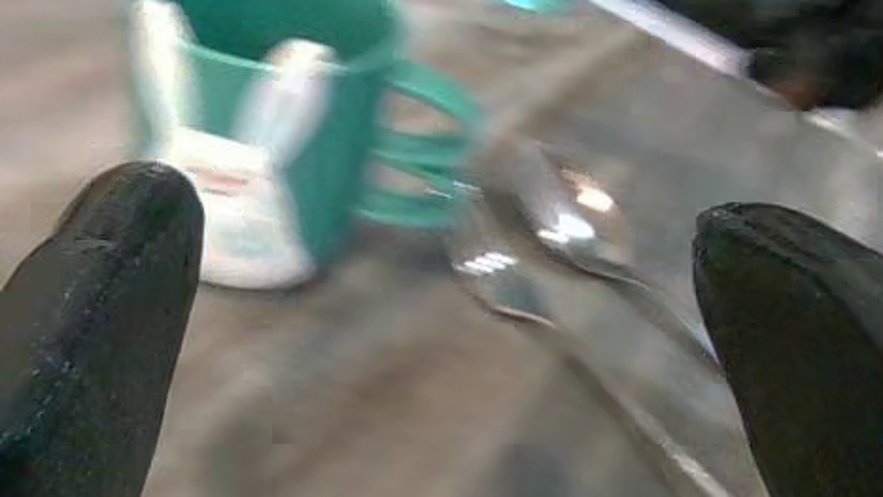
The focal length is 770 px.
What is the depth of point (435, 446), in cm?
22.4
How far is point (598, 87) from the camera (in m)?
0.45
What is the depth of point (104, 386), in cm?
6.8
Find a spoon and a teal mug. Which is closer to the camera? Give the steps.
Spoon: at (571, 214), depth ≈ 31.9 cm
Teal mug: at (282, 180), depth ≈ 21.5 cm
Comparison: 21.5 < 31.9
Answer: teal mug
